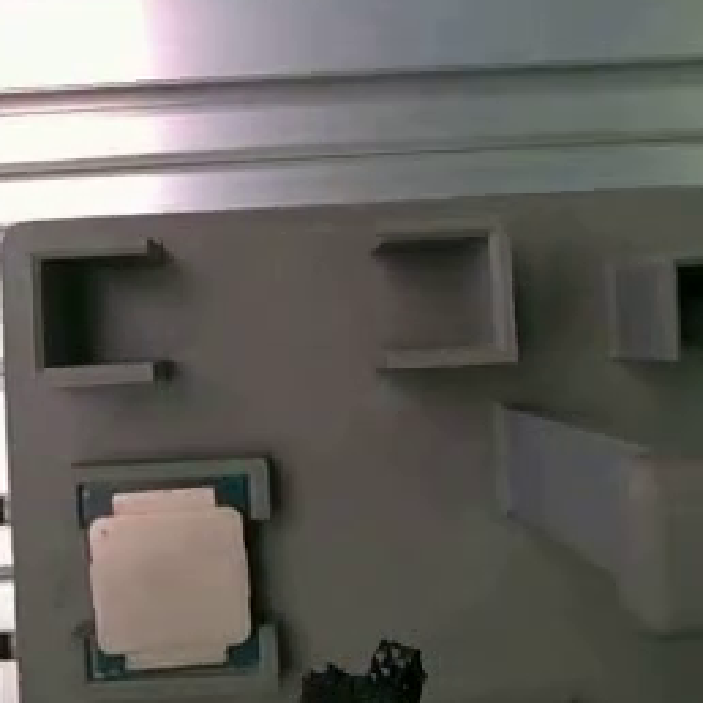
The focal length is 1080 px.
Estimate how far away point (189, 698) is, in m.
0.313
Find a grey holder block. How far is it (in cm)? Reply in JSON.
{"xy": [698, 538], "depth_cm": 17.7}
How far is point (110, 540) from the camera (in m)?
0.298
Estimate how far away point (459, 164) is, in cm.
32.6
